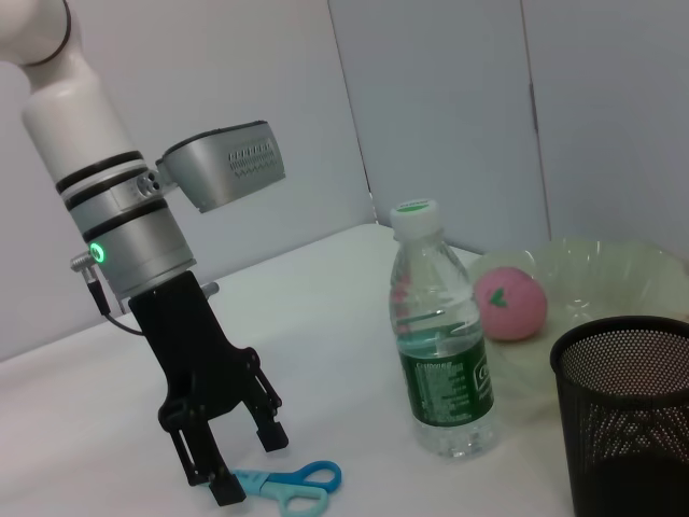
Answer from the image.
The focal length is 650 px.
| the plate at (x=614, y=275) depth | 583 mm |
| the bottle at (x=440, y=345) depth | 424 mm |
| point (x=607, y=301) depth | 587 mm |
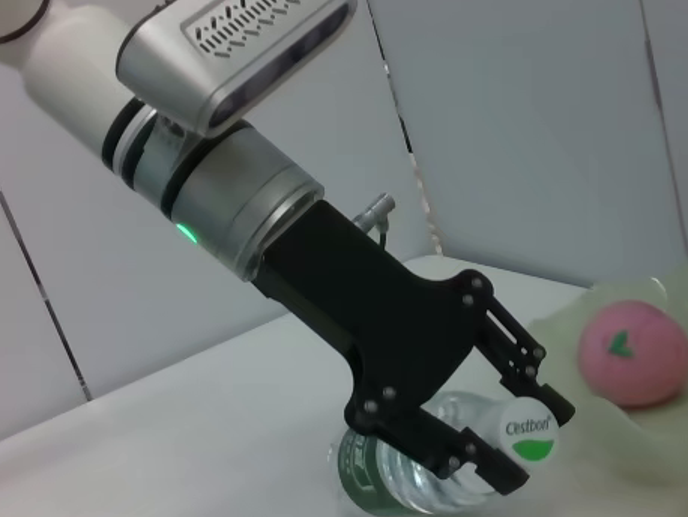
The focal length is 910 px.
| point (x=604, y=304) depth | 615 mm |
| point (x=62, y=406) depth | 871 mm |
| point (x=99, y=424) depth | 815 mm |
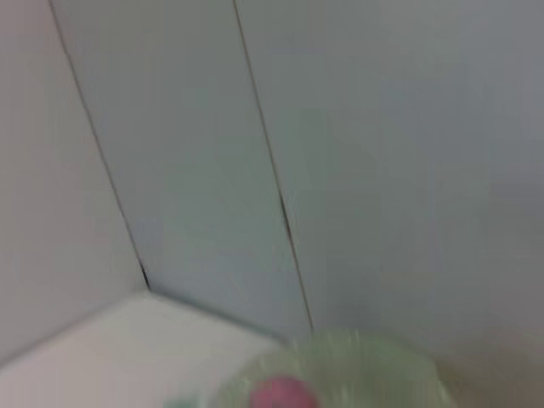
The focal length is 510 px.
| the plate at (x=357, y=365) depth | 511 mm |
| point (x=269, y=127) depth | 498 mm |
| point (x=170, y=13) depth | 536 mm |
